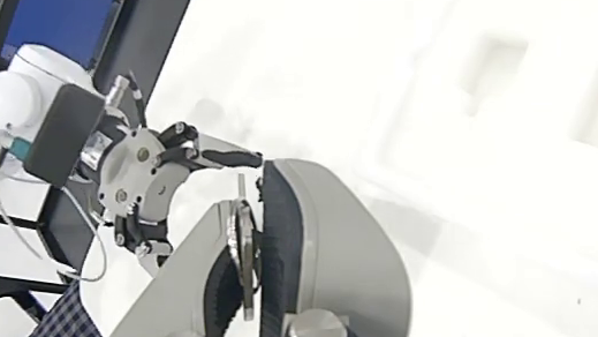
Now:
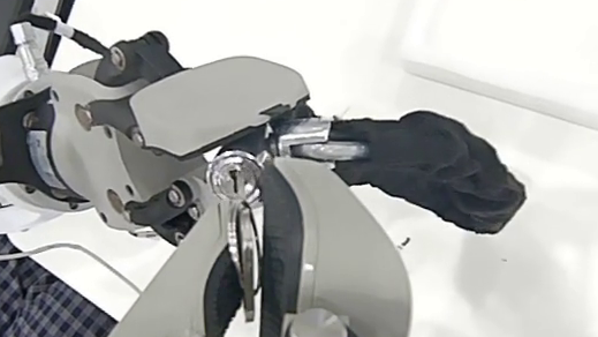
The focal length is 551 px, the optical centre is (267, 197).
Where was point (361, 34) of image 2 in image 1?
[345, 142]
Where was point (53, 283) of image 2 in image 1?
out of view
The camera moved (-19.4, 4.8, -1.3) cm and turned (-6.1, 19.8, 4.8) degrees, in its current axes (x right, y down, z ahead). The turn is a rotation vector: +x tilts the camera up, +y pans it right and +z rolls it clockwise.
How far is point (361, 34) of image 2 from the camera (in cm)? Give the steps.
Match in image 1: (345, 142)
Lens distortion: small
Without the rotation = (345, 142) rotated by (6.1, -19.8, -4.8) degrees = (145, 82)
Shift in x = 145 - 361 = -216 px
Pixels from centre = 145 - 267 = -122 px
Depth = (focal length · move right - pixels from centre · move ahead) / shift = (551 · (-19.4) - (-122) · (-1.3)) / (-216) = (-10689.4 - 158.6) / (-216) = -10848 / (-216) = 50.2 cm
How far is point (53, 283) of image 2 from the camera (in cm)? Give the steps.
Match in image 1: out of view, so can't triangulate
Depth ≈ 79.7 cm
